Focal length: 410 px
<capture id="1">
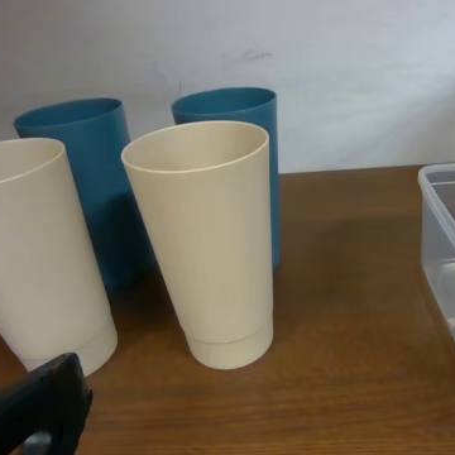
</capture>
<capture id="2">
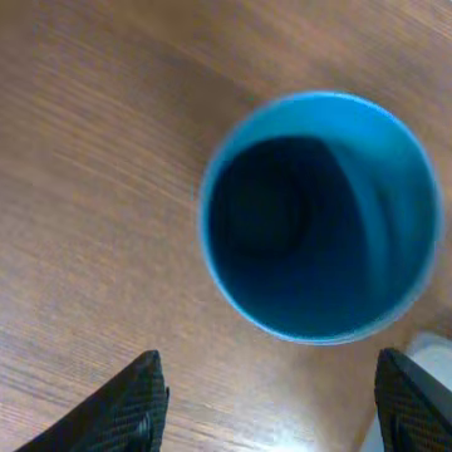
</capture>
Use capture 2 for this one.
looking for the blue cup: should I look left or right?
right

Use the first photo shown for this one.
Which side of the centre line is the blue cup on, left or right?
left

